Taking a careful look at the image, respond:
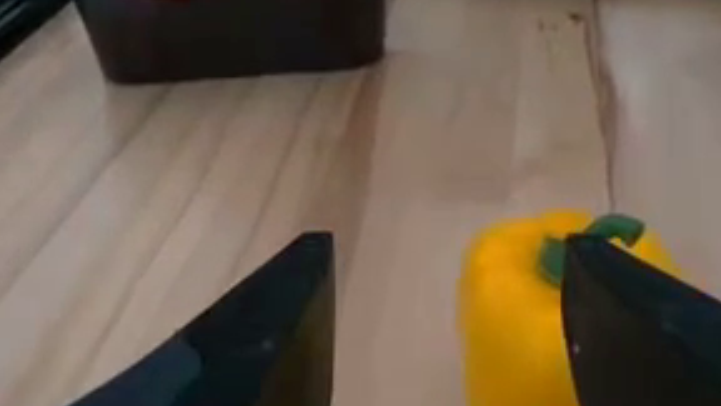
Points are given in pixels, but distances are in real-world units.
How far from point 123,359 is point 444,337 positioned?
12.4 cm

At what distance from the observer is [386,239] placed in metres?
0.367

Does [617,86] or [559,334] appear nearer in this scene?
[559,334]

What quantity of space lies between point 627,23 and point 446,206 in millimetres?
226

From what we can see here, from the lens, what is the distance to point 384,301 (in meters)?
0.336

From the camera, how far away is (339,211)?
1.262 ft

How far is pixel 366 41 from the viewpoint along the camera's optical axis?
0.484m

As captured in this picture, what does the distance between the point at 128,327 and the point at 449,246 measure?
138mm

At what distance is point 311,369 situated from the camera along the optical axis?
0.286 ft

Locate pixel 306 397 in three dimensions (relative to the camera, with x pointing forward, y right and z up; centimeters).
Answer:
(8.5, -0.5, -2.0)

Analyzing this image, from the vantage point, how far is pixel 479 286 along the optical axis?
0.776 feet

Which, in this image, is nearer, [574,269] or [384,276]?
[574,269]

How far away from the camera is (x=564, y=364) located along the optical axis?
216 millimetres

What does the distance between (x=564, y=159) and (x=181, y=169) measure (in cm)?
19.6

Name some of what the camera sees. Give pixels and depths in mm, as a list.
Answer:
- yellow pepper [544,354]: 217 mm

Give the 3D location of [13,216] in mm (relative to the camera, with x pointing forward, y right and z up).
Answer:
(400, -168, -6)

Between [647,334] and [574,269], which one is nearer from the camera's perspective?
[647,334]

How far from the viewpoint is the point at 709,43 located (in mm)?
490
